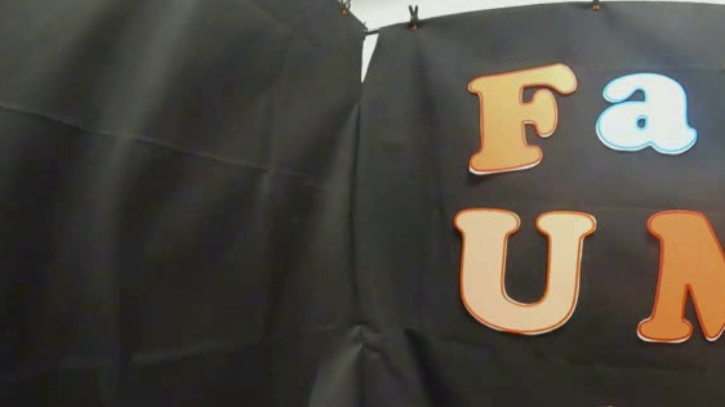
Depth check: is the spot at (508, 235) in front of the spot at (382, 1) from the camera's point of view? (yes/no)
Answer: Yes
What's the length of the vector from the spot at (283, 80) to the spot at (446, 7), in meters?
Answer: 0.588 m
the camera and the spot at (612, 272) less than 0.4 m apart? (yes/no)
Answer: No
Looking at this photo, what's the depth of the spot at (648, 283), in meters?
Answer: 0.624 m
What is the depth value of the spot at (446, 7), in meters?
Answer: 1.112 m
